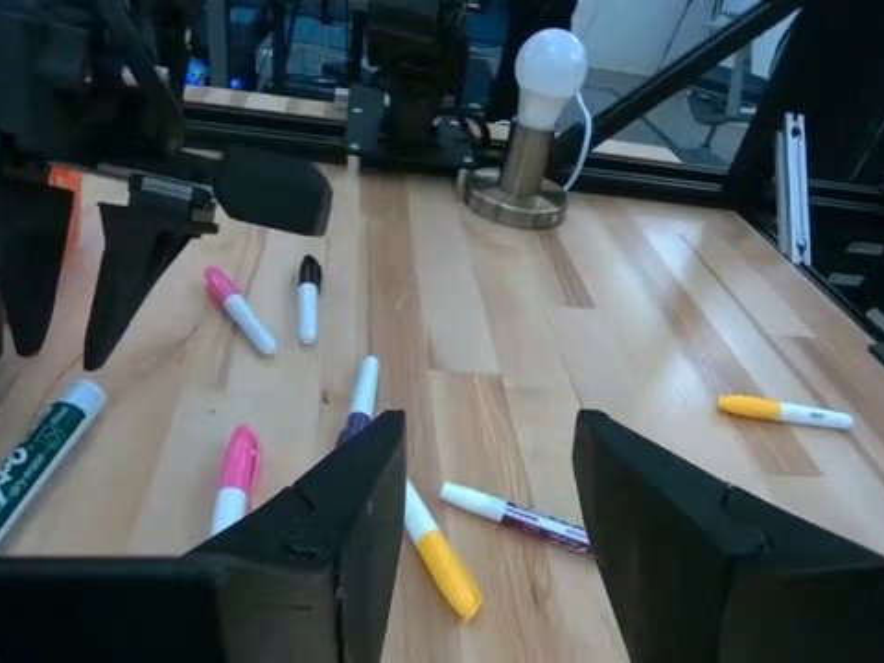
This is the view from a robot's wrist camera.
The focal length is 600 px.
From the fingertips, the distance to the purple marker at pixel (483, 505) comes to 6.7 inches.
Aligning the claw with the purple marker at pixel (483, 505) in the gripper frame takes 0.4 inches to the right and 4.3 inches down.
